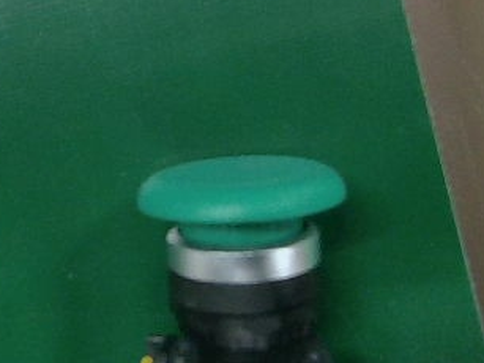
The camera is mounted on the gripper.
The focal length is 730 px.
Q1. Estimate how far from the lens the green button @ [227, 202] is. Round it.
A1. 0.13 m

